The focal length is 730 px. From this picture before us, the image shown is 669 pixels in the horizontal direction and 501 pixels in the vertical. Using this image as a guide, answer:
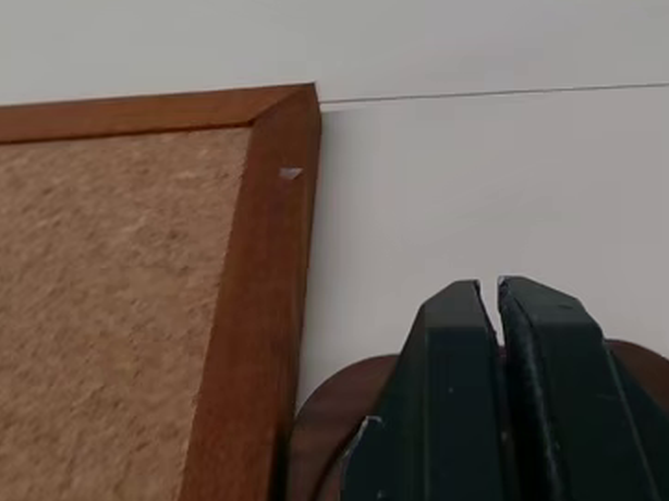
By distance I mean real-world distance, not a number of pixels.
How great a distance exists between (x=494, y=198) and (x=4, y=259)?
131 mm

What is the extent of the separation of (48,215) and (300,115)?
0.075m

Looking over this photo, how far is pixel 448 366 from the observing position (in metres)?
0.071

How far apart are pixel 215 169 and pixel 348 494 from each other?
15.9 cm

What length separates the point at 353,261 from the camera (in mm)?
191

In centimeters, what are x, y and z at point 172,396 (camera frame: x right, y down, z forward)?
(-3.5, 3.2, 16.3)

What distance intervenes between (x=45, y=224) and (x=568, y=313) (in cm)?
16.5

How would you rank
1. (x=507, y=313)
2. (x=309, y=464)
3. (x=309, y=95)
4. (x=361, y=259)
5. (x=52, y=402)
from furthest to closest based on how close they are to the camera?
(x=309, y=95) > (x=361, y=259) > (x=52, y=402) > (x=309, y=464) > (x=507, y=313)

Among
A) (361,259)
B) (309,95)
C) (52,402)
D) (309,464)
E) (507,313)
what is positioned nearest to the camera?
(507,313)

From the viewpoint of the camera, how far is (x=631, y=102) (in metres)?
0.223

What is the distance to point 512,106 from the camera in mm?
227

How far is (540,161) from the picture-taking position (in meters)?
0.209

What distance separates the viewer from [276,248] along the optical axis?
7.30 inches

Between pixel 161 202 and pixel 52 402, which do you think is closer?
pixel 52 402

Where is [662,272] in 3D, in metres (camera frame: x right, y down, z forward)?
(0.083, 0.006, 0.177)

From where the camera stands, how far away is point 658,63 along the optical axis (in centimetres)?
23.5

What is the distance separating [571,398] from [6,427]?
0.136 m

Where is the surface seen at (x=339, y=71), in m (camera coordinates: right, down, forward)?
(0.002, -0.061, 0.249)

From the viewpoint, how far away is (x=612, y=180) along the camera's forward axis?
0.201 metres

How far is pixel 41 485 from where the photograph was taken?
0.504 feet

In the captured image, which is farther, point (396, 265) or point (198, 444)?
point (396, 265)

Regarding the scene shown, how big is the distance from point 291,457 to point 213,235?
69 millimetres

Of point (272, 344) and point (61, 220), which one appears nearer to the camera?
point (272, 344)
